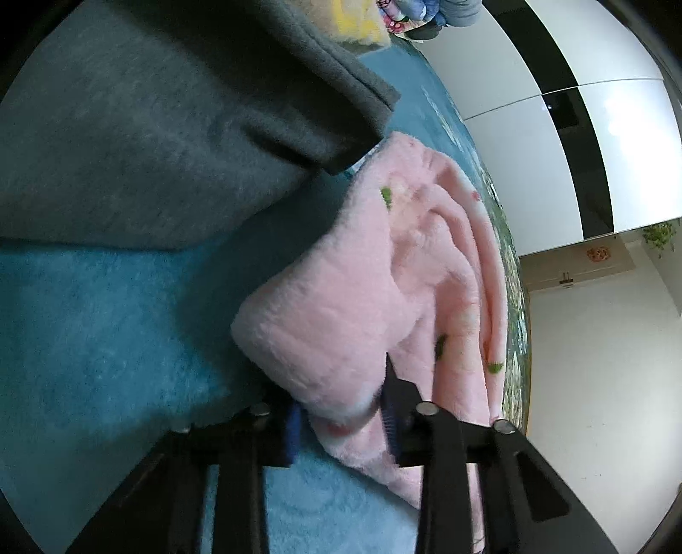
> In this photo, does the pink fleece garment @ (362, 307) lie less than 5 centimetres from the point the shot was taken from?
no
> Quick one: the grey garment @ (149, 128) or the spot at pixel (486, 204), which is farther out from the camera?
Between the spot at pixel (486, 204) and the grey garment @ (149, 128), the object deeper in the scene is the spot at pixel (486, 204).
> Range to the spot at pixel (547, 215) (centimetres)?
From the lens, the spot at pixel (547, 215) is about 127.7 centimetres away.
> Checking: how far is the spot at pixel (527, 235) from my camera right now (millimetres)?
Measured from the camera, the spot at pixel (527, 235) is 1453 millimetres away.
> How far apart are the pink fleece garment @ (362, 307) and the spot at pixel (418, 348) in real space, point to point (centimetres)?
The pink fleece garment @ (362, 307) and the spot at pixel (418, 348) are 6.5 centimetres apart.
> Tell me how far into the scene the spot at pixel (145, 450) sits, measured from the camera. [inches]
The camera sees the spot at pixel (145, 450) at a depth of 2.4 inches.
